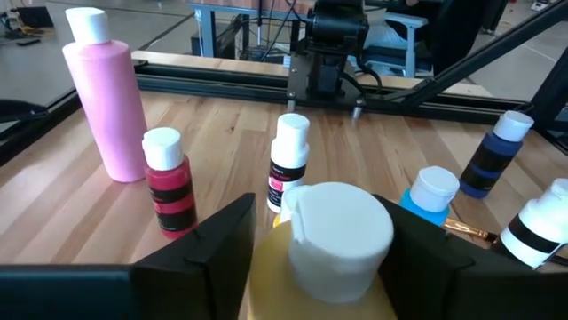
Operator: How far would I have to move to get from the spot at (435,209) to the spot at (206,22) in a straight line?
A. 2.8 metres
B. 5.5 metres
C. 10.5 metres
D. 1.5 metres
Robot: D
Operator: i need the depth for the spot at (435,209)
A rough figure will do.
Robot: 0.2 metres
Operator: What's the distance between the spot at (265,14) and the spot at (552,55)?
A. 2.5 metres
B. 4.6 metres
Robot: B
